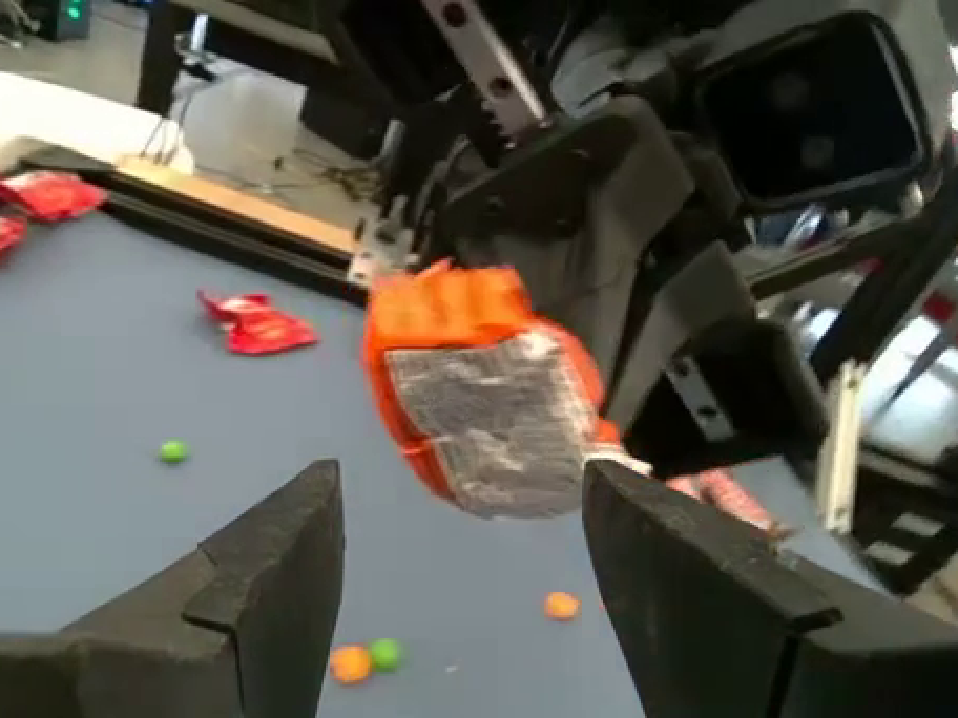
Q: If I poke the red candy located at (263, 332) on its left side, will it slide toward the centre of the photo?
A: Yes.
Q: In the OpenGL convention, where the camera looks down the negative z axis, which object has a z value nearer to zero, the red candy located at (263, 332) or the orange-red candy located at (351, 664)?
A: The orange-red candy.
Q: Taking image rows numbered from the top, is the row of the orange-red candy located at (351, 664) minus the row of the red candy located at (263, 332) negative or positive?
A: Positive.
Q: Suppose a sound pulse were emitted from the camera. Which would it hit sooner, the orange-red candy located at (351, 664) or the red candy located at (263, 332)?
A: The orange-red candy.
